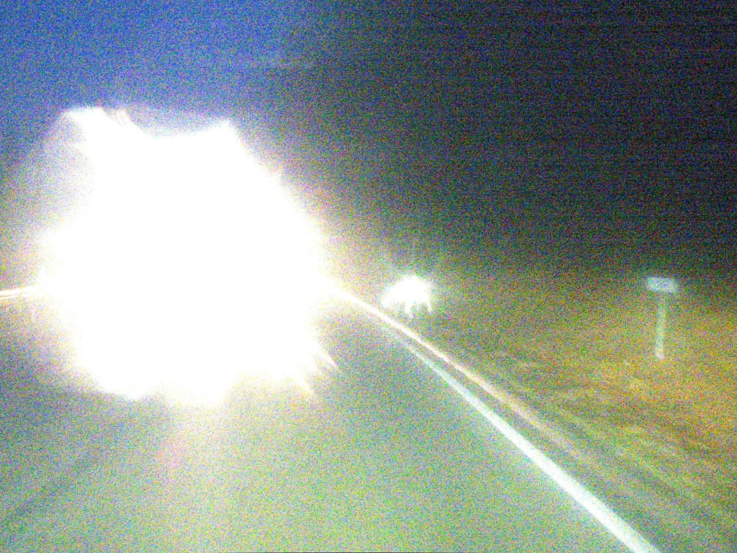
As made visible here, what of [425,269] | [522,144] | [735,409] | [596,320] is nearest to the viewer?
[735,409]

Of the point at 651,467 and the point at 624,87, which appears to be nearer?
the point at 651,467

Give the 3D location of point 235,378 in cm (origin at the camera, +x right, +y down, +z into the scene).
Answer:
(-156, 118, 1841)

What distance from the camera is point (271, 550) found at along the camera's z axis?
26.5 feet

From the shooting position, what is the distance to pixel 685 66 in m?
27.9

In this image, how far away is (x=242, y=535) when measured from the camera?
8.43m

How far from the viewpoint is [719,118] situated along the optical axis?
26.4 m

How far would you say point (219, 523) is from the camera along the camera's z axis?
28.6 ft

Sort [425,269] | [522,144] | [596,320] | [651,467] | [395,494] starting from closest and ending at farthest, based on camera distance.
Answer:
[395,494]
[651,467]
[596,320]
[425,269]
[522,144]

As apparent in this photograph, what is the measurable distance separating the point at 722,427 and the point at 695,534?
421 cm

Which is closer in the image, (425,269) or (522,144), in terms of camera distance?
(425,269)

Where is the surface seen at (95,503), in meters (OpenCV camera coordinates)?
(-1.63, 1.35, 9.38)

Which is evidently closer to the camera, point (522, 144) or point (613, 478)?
point (613, 478)

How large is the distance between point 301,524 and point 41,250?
3045 centimetres

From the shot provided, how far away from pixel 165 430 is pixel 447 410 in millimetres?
2903

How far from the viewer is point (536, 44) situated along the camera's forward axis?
137 ft

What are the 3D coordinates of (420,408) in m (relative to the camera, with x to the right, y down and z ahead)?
(0.51, 1.29, 15.51)

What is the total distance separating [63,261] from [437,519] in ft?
99.6

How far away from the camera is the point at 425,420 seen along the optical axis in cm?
1416

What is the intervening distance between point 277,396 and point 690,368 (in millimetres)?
4144

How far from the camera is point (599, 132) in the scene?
41546 mm

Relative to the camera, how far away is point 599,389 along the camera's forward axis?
15890mm

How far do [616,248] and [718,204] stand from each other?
4.36 metres
